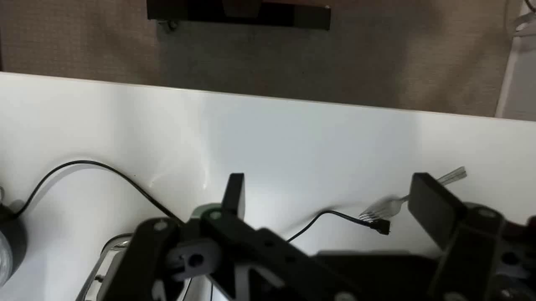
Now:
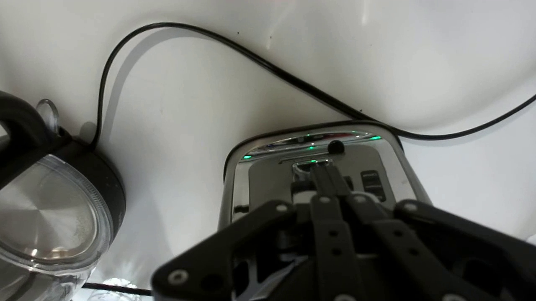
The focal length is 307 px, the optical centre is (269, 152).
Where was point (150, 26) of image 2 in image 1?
[83, 161]
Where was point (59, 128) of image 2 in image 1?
out of view
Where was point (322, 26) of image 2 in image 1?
[180, 184]
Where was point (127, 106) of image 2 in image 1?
[50, 197]
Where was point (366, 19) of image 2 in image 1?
[204, 186]
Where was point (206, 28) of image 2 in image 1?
[116, 169]
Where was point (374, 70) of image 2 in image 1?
hidden
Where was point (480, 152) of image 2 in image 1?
hidden
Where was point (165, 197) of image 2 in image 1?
[54, 259]
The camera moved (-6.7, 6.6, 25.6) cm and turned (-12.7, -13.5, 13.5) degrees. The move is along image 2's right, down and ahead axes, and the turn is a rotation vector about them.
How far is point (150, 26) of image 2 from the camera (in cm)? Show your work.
In image 1: (83, 161)
Lens distortion: small
Without the rotation = (83, 161) rotated by (12.7, 13.5, -13.5) degrees = (169, 127)
Parallax in y = 127 − 26 = 101 px
Pixels from centre = 127 − 152 = -25 px
Depth = (focal length × move down − pixels from centre × move ahead) ÷ parallax = (307 × 6.6 − (-25) × 25.6) ÷ 101 = (2026.2 − (-640)) ÷ 101 = 2666.2 ÷ 101 = 26.4 cm
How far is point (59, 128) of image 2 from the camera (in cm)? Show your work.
In image 1: out of view, so can't triangulate
Estimated depth ≈ 29.1 cm
